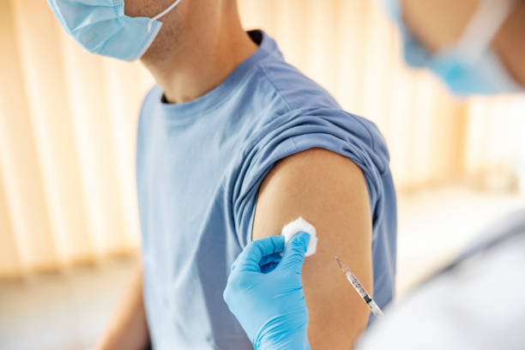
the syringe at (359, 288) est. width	0.7 cm
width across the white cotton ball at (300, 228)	3.5 cm
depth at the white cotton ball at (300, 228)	59.7 cm
